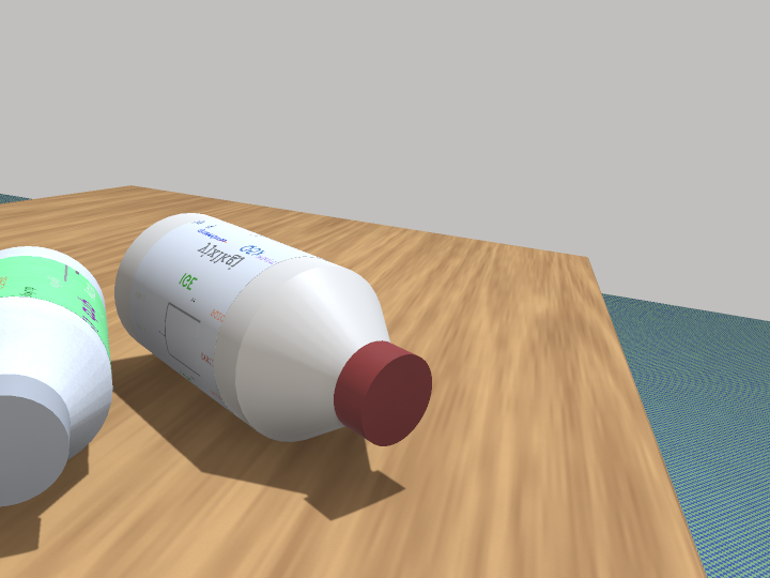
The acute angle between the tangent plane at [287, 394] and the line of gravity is 9°.
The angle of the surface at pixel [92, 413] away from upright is 8°.
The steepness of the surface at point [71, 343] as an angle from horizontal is 50°.
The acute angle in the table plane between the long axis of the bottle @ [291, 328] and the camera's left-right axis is 47°.
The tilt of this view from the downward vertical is 75°.
